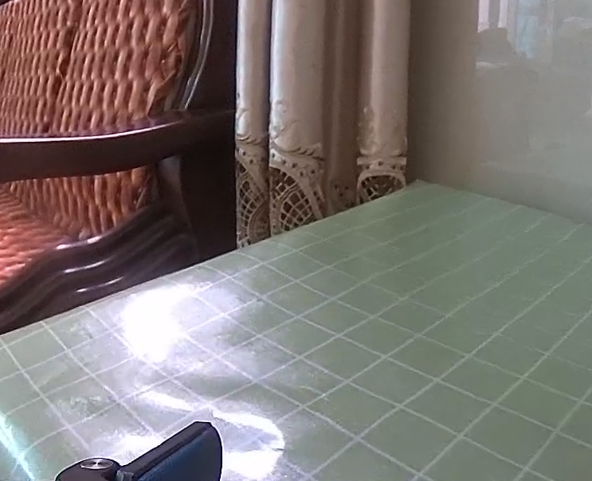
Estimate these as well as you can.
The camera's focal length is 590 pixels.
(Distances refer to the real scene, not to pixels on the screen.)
Q: What distance separates the spot at [221, 308] from the spot at [560, 54]?
A: 44.1cm.
Q: From this vantage point, how far off is the spot at [63, 93]?
A: 112.3cm.
Q: Of the spot at [191, 260] and the spot at [39, 189], which lies nearer to the camera?
A: The spot at [191, 260].
Q: So how far away from us is the spot at [560, 54] in this picture?
A: 56.7cm.
Q: quick q: the spot at [104, 185] under 49cm from the cam? Return a boolean.
A: False
Q: Work out how far the spot at [221, 308] is from the camera's viewpoint.
A: 40.1cm.
Q: Quick one: depth of the spot at [267, 320]?
A: 38.4cm.
